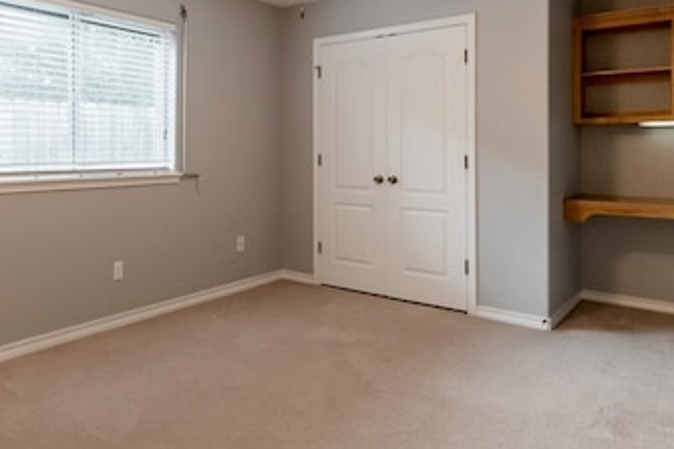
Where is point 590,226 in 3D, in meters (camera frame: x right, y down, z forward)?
(1.93, -0.02, 5.00)

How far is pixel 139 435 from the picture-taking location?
2441 millimetres

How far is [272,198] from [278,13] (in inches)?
66.0

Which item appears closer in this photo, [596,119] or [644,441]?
[644,441]

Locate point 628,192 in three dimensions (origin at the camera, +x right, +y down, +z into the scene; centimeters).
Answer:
(215, -28, 482)

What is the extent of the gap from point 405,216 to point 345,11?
1.77m

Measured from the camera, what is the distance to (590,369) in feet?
11.5

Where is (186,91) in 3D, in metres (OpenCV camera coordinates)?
(-1.14, -0.99, 4.18)

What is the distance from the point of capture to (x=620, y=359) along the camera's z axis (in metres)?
3.70

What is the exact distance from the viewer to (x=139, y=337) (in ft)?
11.9

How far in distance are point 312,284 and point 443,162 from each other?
1.56m

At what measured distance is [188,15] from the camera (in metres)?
4.12

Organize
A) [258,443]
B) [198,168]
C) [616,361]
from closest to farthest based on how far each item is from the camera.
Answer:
[258,443] < [616,361] < [198,168]

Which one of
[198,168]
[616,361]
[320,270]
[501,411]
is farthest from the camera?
[320,270]

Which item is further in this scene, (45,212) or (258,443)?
(45,212)

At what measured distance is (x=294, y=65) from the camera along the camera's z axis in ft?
16.7

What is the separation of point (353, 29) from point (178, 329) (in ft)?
9.02

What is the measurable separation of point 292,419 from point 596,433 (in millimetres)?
1255

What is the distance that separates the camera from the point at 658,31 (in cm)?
453

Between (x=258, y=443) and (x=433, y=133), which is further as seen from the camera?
(x=433, y=133)

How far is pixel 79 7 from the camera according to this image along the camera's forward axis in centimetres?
333

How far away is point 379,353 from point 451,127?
1795mm

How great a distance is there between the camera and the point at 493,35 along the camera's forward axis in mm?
4180
